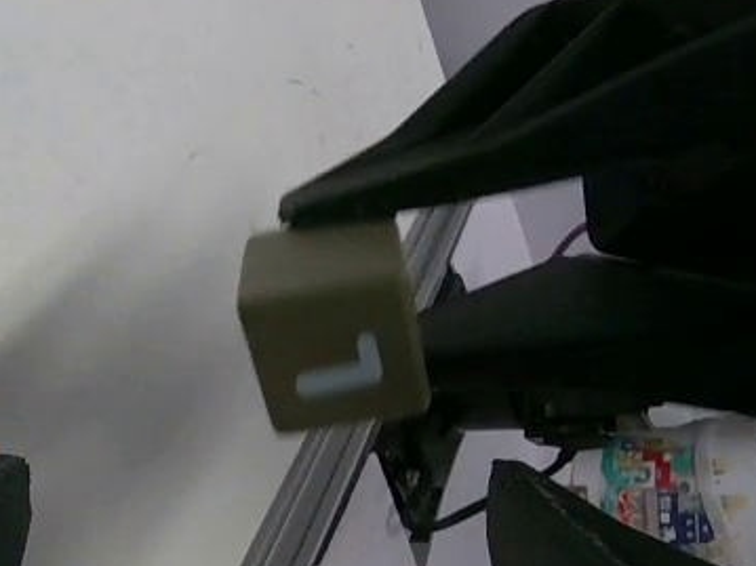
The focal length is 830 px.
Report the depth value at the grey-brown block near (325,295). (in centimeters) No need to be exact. 14 centimeters, roughly.
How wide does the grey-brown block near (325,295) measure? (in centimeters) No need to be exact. 3 centimeters, roughly.
